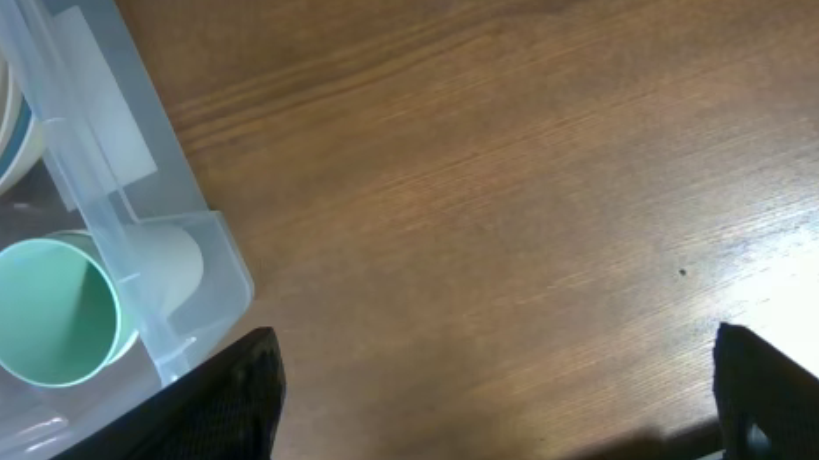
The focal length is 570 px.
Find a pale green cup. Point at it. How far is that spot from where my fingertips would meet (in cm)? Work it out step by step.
Where the fingertips would meet: pixel (484, 360), depth ≈ 9.5 cm
Pale green cup: pixel (56, 327), depth ≈ 30.3 cm
Forward = object depth - fingertip depth = 30.3 - 9.5 = 20.8 cm
Right of the fingertips ≈ -23.0 cm
Down from the fingertips ≈ 6.0 cm
Distance = √(forward² + right² + down²) = √(20.8² + (-23.0)² + 6.0²) = 31.6 cm
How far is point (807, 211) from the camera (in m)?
0.394
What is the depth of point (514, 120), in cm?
39.3
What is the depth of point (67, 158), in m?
0.263
